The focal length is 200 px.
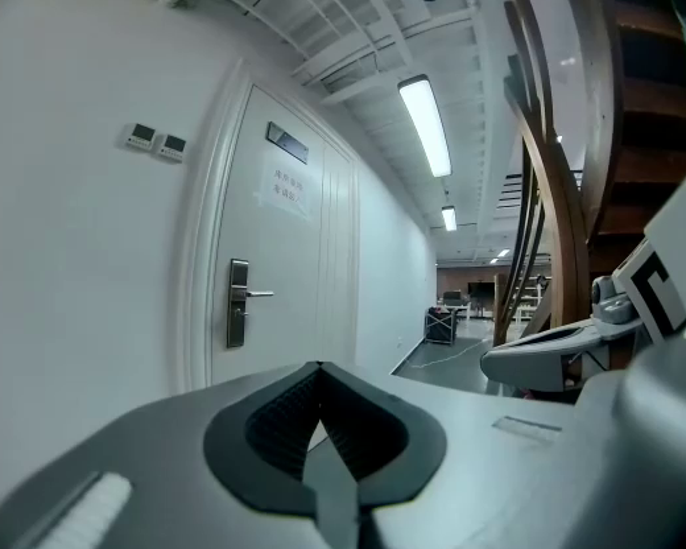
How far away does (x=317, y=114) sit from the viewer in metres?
1.033

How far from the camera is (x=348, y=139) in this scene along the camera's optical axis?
1400mm

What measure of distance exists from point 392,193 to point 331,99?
1.308 meters

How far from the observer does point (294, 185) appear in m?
0.919

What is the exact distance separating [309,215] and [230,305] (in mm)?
606

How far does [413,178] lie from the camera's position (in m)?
2.523

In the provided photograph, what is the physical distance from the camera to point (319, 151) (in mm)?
1084

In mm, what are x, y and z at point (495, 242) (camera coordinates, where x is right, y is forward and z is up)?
(3415, 3929, 691)

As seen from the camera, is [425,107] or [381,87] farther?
[381,87]

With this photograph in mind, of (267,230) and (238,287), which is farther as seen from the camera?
(267,230)

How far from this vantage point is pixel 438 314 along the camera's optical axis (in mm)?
3617

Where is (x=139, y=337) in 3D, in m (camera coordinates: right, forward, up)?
(-0.568, 0.384, -0.186)

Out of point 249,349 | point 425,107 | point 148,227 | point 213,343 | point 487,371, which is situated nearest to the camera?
point 487,371

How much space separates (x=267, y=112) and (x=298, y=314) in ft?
3.293

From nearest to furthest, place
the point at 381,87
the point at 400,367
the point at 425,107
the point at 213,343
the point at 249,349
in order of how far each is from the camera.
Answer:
the point at 213,343 → the point at 249,349 → the point at 425,107 → the point at 381,87 → the point at 400,367

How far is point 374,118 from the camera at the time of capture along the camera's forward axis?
1.521 metres

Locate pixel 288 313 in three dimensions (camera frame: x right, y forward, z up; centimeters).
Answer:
(-25.1, 88.9, -18.2)

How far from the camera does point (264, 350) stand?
774 millimetres

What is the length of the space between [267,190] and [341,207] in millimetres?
581

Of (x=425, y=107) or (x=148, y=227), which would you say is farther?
(x=425, y=107)

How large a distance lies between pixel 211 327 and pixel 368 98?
1.897 meters

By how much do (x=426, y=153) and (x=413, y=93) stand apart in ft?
2.158

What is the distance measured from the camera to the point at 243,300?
687 millimetres
